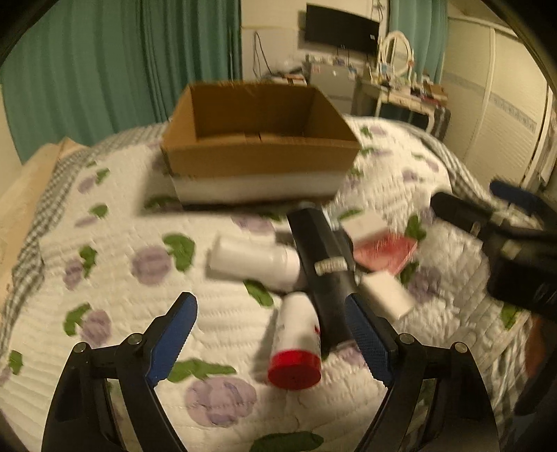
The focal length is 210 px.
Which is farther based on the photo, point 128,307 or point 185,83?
point 185,83

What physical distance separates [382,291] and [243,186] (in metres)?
0.176

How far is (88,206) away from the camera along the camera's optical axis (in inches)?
9.67

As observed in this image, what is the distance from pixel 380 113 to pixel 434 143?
179.6 centimetres

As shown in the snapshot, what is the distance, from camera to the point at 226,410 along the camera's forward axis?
3.97 inches

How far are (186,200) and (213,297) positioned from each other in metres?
0.126

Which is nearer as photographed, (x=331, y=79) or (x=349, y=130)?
(x=349, y=130)

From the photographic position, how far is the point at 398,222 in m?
0.246

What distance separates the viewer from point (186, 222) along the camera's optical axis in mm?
219

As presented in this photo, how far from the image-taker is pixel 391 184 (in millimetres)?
272

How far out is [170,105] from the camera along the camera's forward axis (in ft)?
5.383

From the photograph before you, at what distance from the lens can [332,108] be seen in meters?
0.265

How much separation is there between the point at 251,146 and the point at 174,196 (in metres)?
0.146

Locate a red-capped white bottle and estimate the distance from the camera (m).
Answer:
(296, 344), 0.118 m

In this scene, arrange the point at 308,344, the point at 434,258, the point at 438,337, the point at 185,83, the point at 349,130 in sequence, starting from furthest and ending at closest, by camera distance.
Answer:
the point at 185,83
the point at 349,130
the point at 434,258
the point at 438,337
the point at 308,344

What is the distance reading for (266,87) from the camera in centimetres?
28.1

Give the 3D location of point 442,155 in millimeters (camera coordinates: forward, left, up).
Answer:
(344, -393, 187)

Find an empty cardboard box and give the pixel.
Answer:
(259, 139)

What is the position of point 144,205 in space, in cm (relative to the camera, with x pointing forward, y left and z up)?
(26.0, 17.5, 4.6)

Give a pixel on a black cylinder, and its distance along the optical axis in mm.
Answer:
[322, 267], 177 mm
